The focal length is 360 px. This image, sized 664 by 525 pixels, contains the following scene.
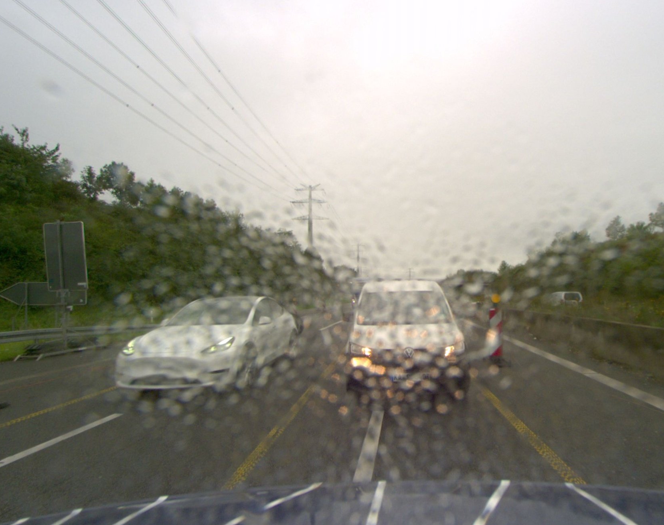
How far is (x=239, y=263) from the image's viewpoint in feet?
162

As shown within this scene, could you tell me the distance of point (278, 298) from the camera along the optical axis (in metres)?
49.7

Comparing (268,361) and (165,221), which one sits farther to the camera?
(165,221)

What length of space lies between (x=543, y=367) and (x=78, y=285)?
12912 millimetres

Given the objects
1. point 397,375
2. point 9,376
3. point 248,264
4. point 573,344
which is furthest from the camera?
point 248,264

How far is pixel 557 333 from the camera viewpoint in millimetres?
9584

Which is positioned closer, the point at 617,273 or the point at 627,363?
the point at 627,363

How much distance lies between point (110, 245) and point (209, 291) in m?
9.33

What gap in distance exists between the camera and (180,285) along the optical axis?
118ft

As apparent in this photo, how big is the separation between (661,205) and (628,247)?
52.6 ft

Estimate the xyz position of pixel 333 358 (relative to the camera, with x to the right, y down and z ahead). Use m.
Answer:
(0.08, 2.56, 9.55)

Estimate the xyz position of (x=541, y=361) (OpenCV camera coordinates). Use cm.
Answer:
(483, 228, 763)

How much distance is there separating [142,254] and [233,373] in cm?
3392

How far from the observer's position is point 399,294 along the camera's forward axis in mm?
6295

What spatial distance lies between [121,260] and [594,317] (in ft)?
109

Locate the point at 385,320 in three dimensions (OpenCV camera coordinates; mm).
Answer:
(1078, 1136, 6901)

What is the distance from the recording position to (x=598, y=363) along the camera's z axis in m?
6.94

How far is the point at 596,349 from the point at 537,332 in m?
3.71

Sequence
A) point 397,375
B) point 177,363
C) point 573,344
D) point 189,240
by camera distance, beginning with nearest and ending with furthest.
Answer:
point 397,375
point 177,363
point 573,344
point 189,240

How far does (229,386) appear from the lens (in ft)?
18.4

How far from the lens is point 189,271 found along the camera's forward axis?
126ft

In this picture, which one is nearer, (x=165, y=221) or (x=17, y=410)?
(x=17, y=410)

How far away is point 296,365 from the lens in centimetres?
884
